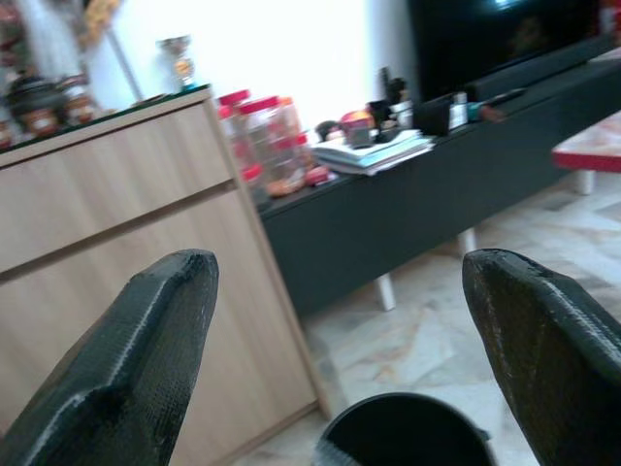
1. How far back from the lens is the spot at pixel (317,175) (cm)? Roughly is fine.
109
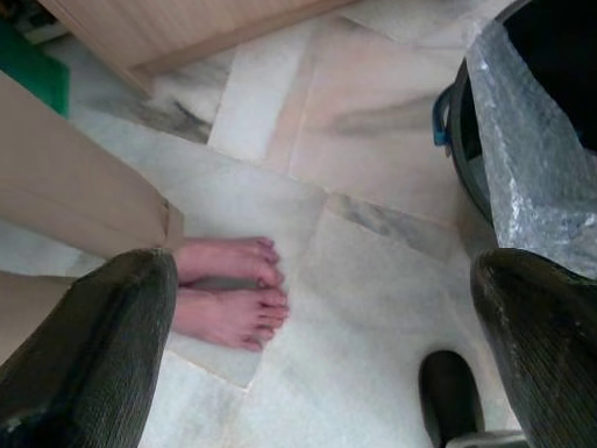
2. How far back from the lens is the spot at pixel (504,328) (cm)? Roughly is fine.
9
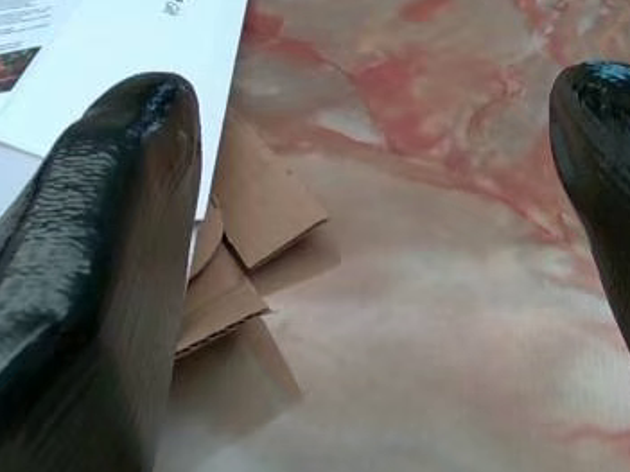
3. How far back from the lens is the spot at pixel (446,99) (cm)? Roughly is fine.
24
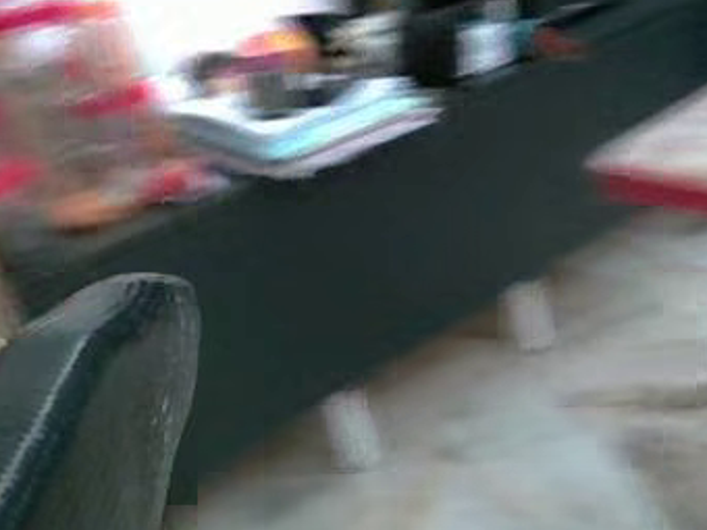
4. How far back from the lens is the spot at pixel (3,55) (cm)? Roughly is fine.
92
